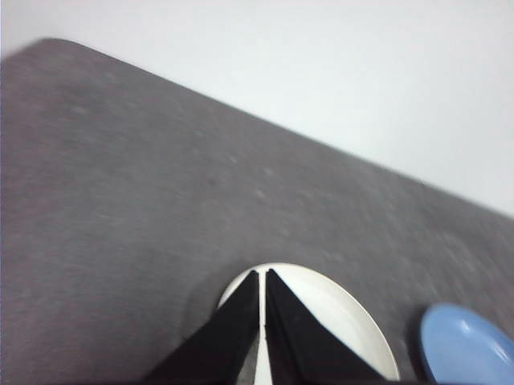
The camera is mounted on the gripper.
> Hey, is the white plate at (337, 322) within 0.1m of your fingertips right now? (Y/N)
N
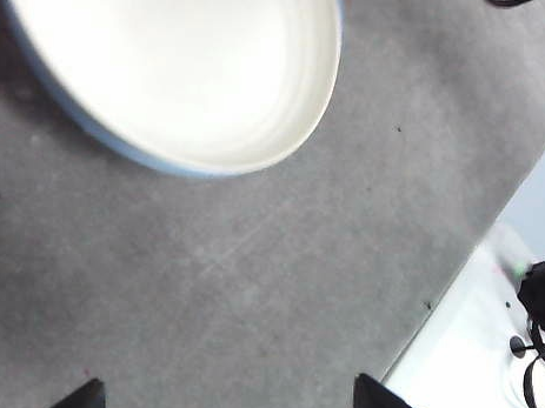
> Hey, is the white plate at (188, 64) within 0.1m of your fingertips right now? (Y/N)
N
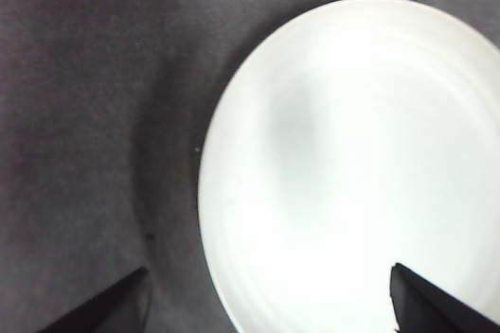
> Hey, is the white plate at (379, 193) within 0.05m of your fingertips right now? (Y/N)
N
